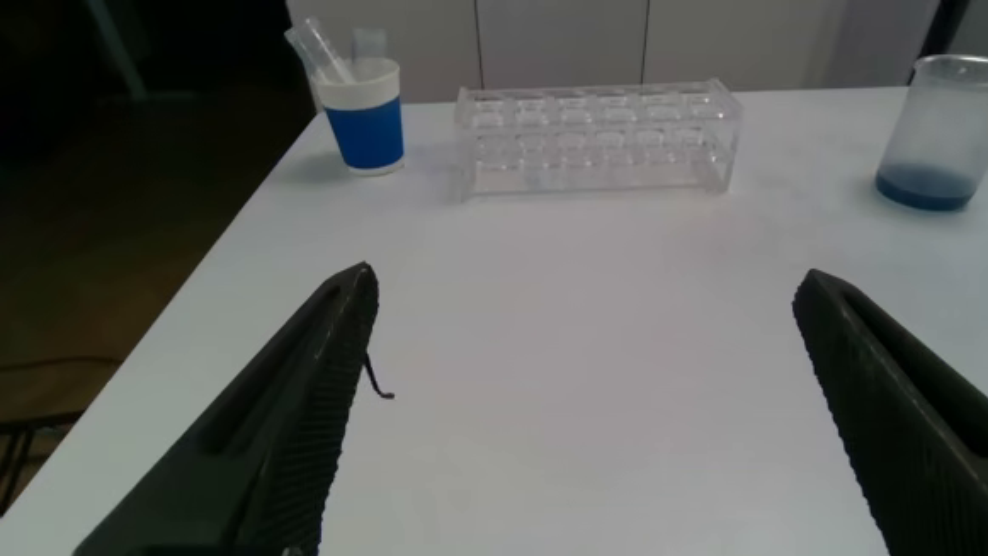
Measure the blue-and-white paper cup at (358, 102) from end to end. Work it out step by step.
Physical span ≈ 10.4 cm
Edges: (356, 62), (362, 174)
Span in pixels = sqrt((362 - 356)^2 + (174 - 62)^2) = 112 px
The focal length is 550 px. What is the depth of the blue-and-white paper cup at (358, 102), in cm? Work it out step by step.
Distance = focal length * physical span / span in pixels = 550 * 10.4 / 112 = 51.1 cm
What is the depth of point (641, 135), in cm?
47.0
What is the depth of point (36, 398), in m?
1.360
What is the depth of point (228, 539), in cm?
6.4
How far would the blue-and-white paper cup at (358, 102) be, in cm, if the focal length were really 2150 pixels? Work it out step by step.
Distance = focal length * physical span / span in pixels = 2150 * 10.4 / 112 = 199.6 cm
